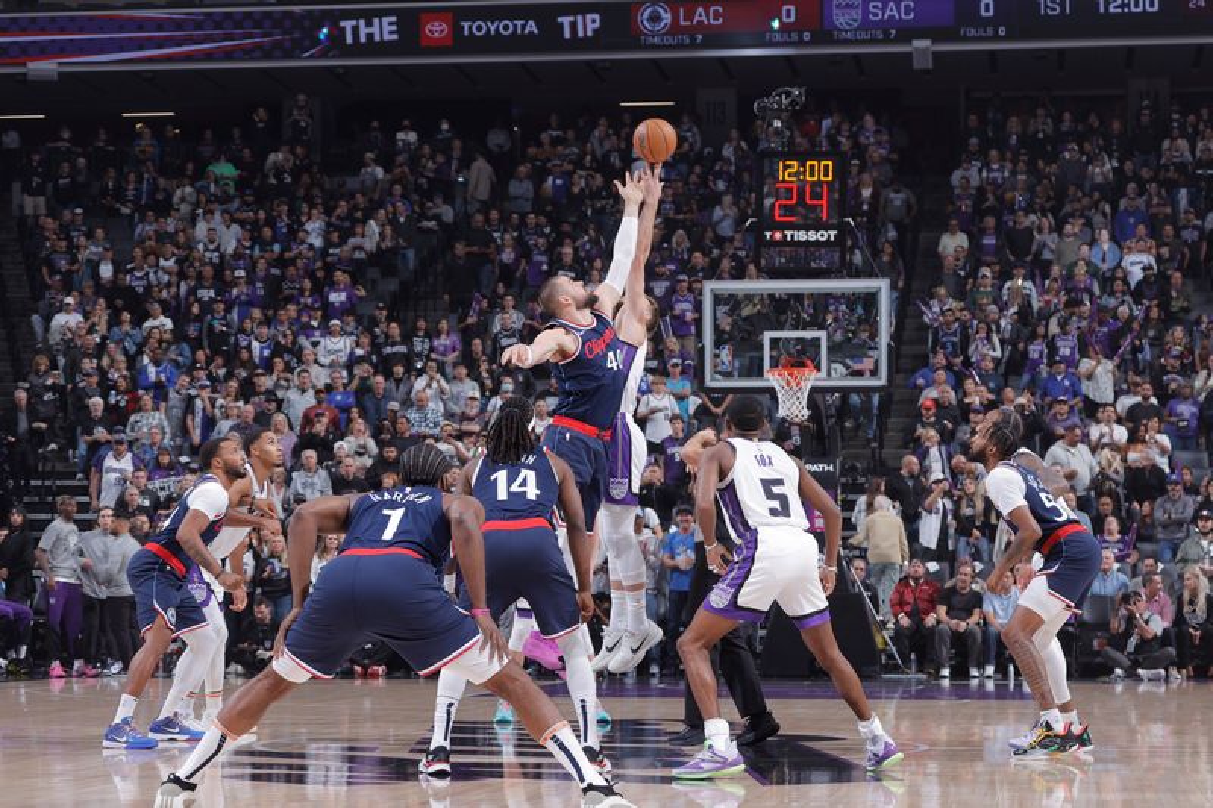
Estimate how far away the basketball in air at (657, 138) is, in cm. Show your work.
Edge pixels: (655, 117), (655, 165)
Physical size ≈ 30.4 cm
Size in pixels = 165 − 117 = 48 px
Focal length ≈ 1660 px
Depth = focal length × physical size ÷ size in pixels = 1660 × 30.4 ÷ 48 = 1051.3 cm
